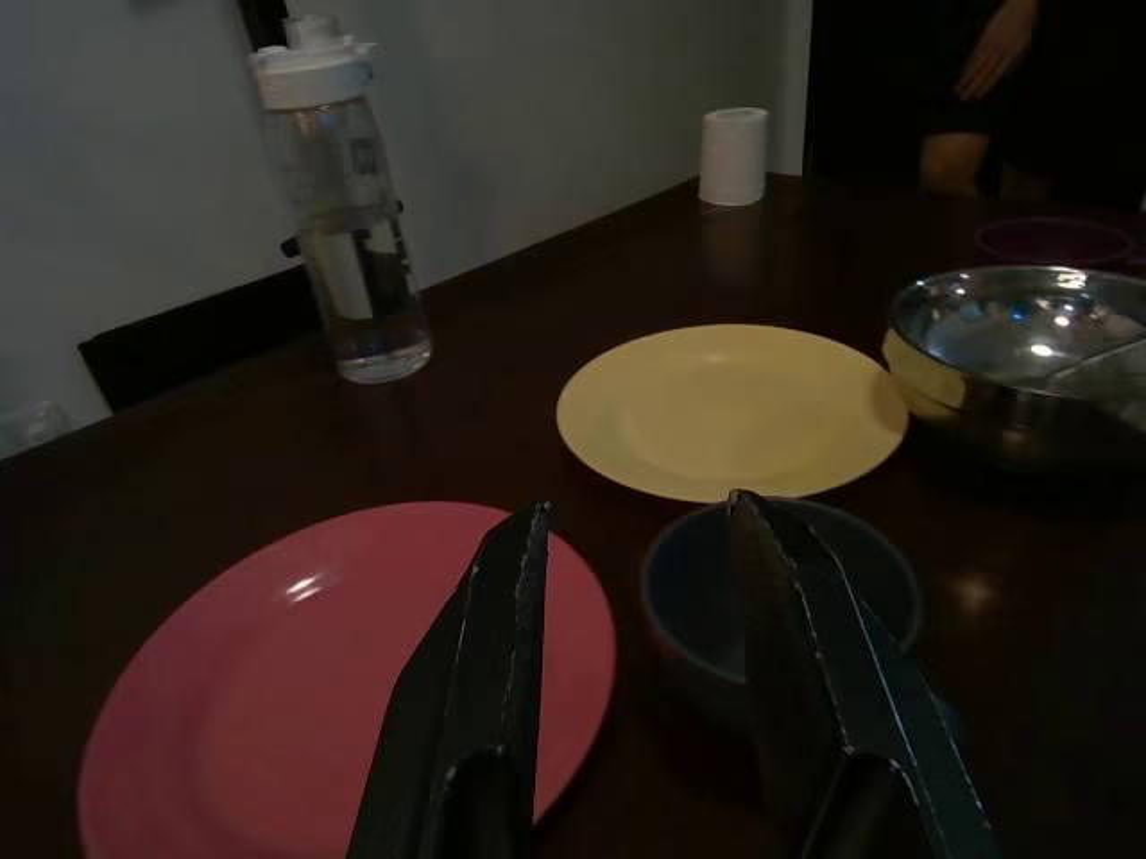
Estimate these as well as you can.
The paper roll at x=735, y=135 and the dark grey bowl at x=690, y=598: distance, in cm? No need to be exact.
Close to 64 cm.

